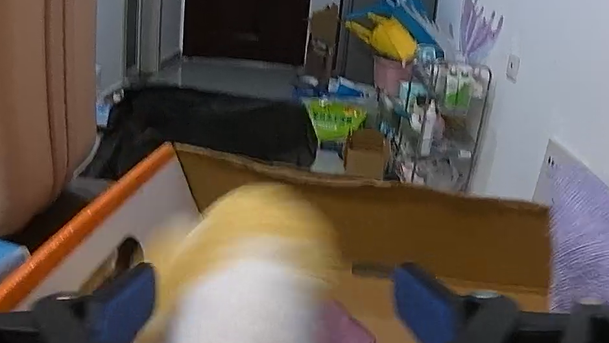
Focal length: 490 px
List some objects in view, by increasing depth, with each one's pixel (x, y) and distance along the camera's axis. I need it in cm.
black bag: [147, 117]; 112.2 cm
cardboard box: [366, 153]; 197.0 cm

